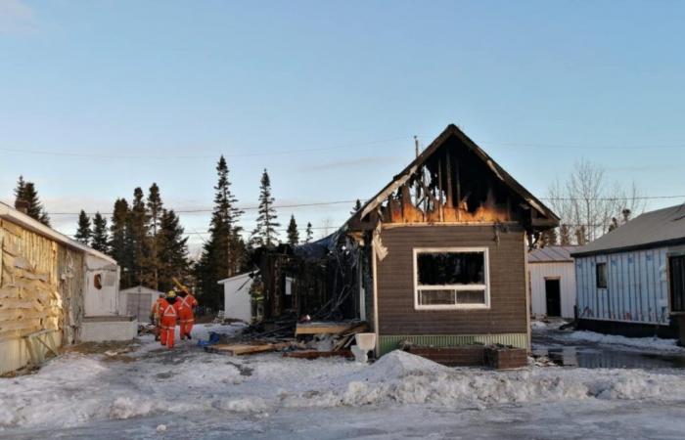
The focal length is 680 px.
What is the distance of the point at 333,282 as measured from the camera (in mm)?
23500

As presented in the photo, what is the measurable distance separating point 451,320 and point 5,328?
9.93 metres

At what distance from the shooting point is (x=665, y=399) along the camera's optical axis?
10.9 m

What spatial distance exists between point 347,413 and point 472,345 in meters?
6.46

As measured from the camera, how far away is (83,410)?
32.6ft

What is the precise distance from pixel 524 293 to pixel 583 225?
38.6 meters

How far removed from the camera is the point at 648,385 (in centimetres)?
1138

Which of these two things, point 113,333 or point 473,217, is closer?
point 473,217

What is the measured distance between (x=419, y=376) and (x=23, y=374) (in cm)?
843

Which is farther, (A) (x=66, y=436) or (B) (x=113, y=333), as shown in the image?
(B) (x=113, y=333)

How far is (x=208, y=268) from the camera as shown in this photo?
6281 centimetres

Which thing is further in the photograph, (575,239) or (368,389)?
(575,239)

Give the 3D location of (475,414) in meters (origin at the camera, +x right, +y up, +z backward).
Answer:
(1.93, -2.83, -9.90)

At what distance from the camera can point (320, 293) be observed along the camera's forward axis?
24.0 meters

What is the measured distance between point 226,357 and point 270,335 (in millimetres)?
3969

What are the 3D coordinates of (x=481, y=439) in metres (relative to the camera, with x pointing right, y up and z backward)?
(1.70, -2.68, -8.30)

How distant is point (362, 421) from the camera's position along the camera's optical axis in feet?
30.9

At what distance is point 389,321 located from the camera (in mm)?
16516

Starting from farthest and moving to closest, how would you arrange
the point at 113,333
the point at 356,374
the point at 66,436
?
the point at 113,333
the point at 356,374
the point at 66,436

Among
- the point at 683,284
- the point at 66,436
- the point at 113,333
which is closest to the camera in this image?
the point at 66,436

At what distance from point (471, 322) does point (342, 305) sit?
647 centimetres

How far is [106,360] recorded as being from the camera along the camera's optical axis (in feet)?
57.1

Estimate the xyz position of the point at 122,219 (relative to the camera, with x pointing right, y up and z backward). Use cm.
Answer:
(-2415, 5, -7469)
